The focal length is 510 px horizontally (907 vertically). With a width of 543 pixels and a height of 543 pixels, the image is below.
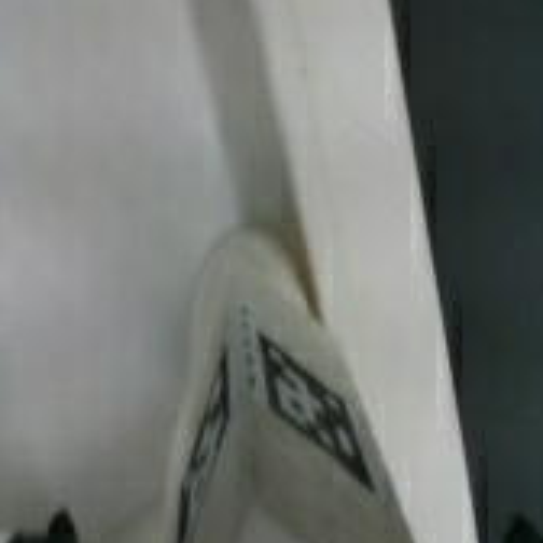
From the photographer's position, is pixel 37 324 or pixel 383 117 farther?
pixel 37 324

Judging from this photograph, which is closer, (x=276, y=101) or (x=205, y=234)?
(x=276, y=101)

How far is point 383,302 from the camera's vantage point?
12.4cm

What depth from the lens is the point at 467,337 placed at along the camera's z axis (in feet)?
0.523

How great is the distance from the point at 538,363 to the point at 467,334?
0.025m

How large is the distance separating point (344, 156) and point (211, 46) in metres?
0.043

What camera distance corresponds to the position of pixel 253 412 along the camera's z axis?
2.92 inches

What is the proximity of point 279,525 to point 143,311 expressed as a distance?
9.6cm

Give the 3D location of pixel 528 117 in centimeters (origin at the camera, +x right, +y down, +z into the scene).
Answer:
(7.4, -2.5, 15.0)

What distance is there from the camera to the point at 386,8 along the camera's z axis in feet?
0.369

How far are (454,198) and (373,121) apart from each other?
0.048m

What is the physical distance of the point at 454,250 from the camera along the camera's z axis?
15.4 centimetres

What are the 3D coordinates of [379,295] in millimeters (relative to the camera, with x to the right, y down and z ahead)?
(26, 3, 123)

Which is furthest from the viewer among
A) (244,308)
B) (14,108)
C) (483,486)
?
(483,486)

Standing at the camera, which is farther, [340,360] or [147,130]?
[147,130]

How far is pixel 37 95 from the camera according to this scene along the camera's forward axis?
0.135 m

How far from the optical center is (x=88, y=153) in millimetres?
138

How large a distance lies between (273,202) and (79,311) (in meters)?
0.058

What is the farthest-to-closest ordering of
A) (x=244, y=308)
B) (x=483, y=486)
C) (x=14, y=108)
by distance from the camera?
(x=483, y=486) → (x=14, y=108) → (x=244, y=308)

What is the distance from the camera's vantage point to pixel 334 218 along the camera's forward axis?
0.393 feet

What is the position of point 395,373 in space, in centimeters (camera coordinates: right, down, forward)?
(3.1, 1.4, 12.7)

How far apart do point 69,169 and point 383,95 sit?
83 millimetres

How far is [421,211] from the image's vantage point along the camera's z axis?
0.121 m
